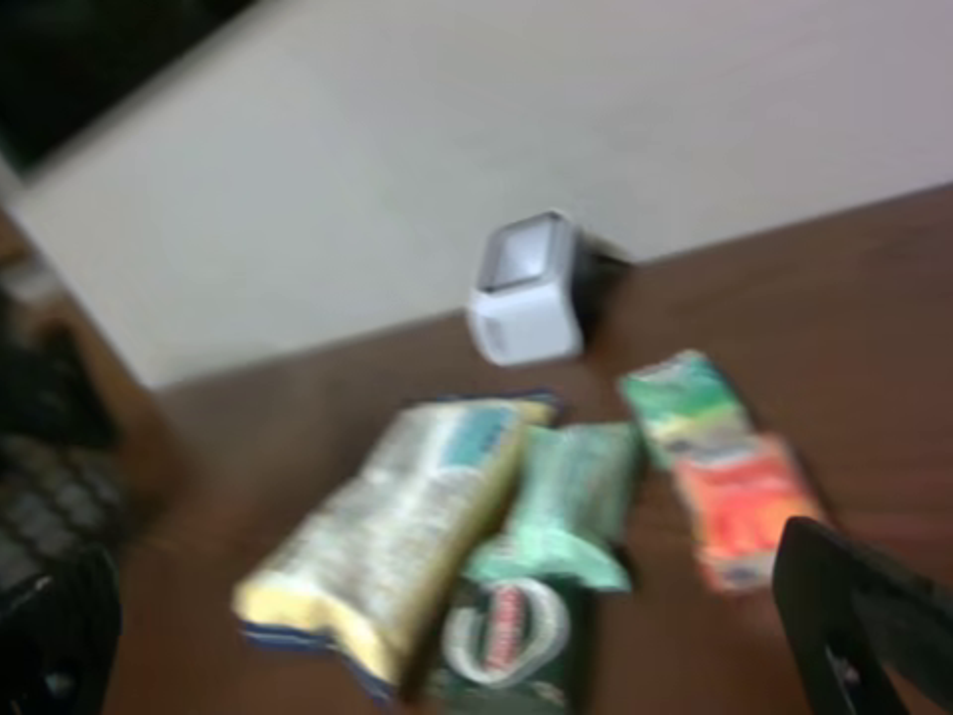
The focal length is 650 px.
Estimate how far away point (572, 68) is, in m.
0.542
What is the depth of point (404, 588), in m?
0.333
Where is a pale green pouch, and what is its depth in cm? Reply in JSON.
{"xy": [562, 533], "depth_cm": 31.6}
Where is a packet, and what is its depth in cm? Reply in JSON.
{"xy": [342, 594], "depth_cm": 33.7}
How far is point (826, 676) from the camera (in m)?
0.084
